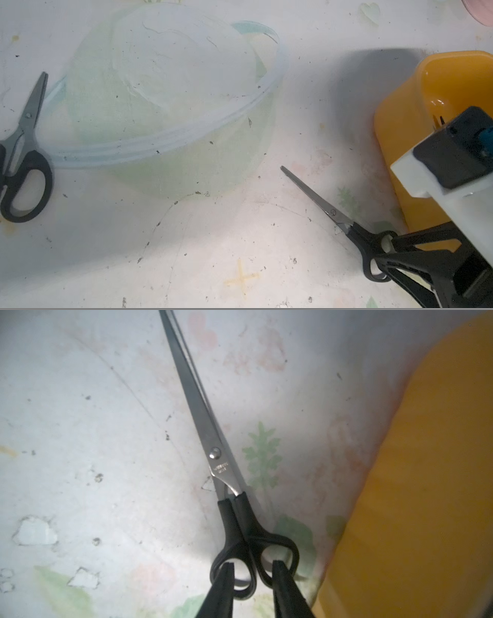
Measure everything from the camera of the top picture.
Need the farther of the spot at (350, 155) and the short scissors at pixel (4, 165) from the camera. spot at (350, 155)
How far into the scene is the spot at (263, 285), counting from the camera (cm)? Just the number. 21.2
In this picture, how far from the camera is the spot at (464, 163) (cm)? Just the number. 15.0
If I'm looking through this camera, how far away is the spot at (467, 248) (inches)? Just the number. 6.5
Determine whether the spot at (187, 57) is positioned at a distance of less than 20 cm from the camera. No
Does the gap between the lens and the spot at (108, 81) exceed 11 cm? Yes
